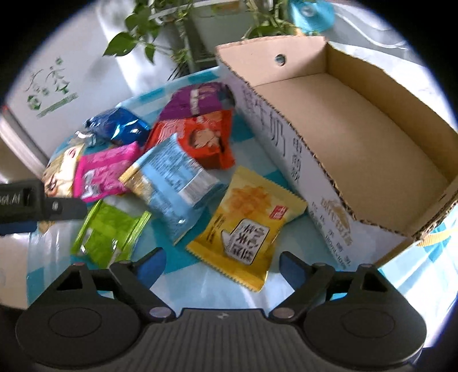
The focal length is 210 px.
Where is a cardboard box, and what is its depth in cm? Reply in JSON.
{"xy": [371, 158], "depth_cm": 17.9}
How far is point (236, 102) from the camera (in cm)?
24.1
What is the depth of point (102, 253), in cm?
16.5
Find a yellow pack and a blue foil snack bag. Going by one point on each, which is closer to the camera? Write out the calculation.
Yellow pack: pixel (236, 243), depth ≈ 15.6 cm
Blue foil snack bag: pixel (174, 185), depth ≈ 17.9 cm
Compare the depths: 15.6 < 17.9
Closer to the camera: yellow pack
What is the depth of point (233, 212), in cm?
17.0
